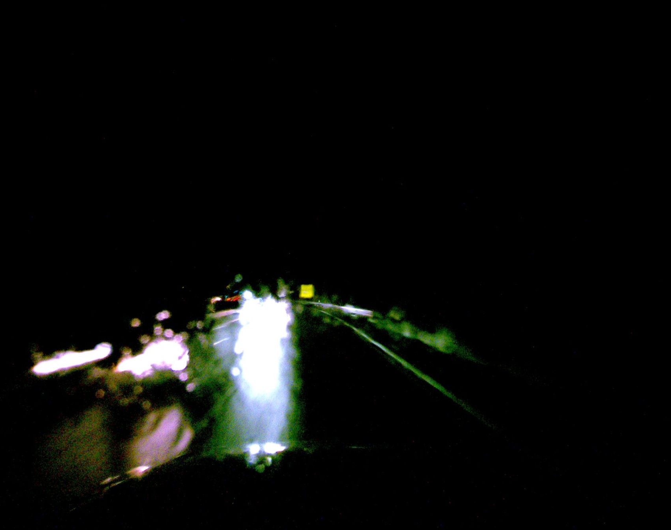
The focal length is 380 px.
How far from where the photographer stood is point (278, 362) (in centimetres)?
927

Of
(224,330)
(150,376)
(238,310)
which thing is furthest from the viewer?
(238,310)

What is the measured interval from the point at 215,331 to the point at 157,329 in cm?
198

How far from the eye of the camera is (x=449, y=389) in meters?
5.93

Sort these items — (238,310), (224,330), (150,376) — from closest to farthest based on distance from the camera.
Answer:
1. (150,376)
2. (224,330)
3. (238,310)

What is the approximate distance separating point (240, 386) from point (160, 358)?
5.12ft

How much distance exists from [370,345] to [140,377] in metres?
7.31

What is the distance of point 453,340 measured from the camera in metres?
8.37

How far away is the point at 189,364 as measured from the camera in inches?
279

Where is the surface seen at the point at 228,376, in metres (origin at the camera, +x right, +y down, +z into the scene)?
(-2.13, 2.20, 7.39)

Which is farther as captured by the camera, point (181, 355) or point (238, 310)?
point (238, 310)

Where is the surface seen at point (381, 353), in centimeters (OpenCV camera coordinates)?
(128, 240, 1048)

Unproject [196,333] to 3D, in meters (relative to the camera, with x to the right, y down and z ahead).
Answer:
(-2.94, 1.42, 7.84)

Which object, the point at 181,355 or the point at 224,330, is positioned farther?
the point at 224,330

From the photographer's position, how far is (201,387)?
6.84m

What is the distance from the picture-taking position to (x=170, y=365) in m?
6.73

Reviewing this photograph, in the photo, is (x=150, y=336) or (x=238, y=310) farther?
(x=238, y=310)

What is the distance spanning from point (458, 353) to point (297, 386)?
11.6ft

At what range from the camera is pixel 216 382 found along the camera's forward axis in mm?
6833

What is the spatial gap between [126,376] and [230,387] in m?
1.91

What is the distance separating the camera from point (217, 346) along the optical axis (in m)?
9.32

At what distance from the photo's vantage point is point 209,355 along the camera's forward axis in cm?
855

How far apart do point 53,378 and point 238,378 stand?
444 centimetres
